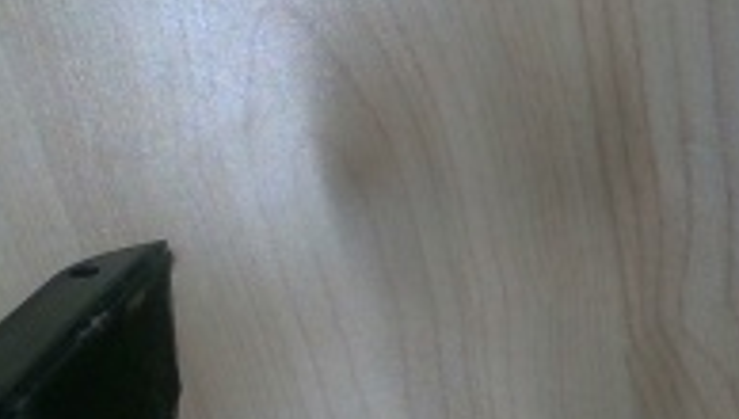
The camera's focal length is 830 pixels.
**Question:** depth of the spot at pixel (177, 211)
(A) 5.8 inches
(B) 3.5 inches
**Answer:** A

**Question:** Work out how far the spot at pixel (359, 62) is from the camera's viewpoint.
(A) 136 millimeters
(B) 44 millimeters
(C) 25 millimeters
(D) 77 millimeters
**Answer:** A

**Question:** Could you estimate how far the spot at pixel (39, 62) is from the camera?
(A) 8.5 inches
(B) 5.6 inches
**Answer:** B

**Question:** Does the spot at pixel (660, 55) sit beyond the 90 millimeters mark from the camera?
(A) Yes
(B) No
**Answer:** A

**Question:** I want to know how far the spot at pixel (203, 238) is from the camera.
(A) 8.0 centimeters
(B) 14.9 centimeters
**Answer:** B

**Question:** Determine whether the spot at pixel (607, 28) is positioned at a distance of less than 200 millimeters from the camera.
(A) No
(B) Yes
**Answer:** B

